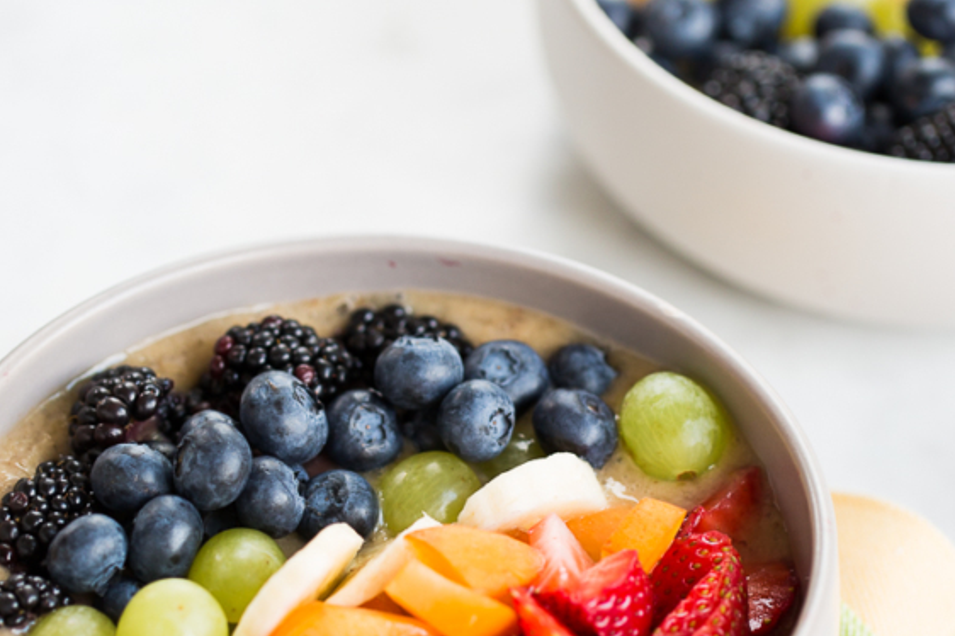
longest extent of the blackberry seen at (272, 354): 2.5 centimetres
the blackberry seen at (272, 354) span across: 1.7 centimetres
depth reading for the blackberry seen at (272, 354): 39.5 centimetres
